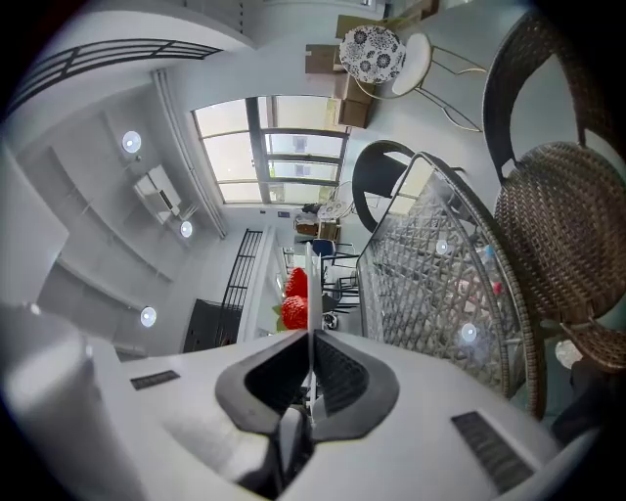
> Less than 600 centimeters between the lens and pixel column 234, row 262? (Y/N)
Y
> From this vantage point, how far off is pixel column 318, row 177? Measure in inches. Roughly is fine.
Around 164 inches
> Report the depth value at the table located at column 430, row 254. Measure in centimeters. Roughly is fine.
Around 28 centimeters
